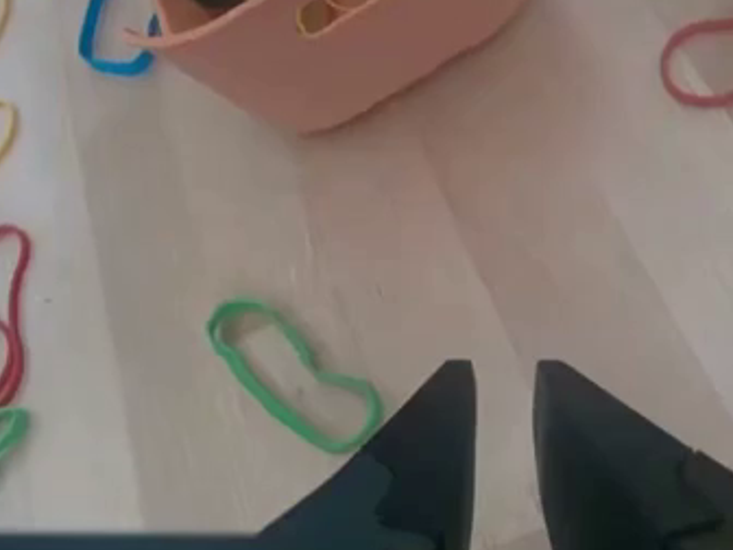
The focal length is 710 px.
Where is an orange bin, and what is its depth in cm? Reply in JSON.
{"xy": [302, 77], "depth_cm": 23.2}
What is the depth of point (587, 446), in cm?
8.3
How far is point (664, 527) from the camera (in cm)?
6.4
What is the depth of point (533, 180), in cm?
23.9
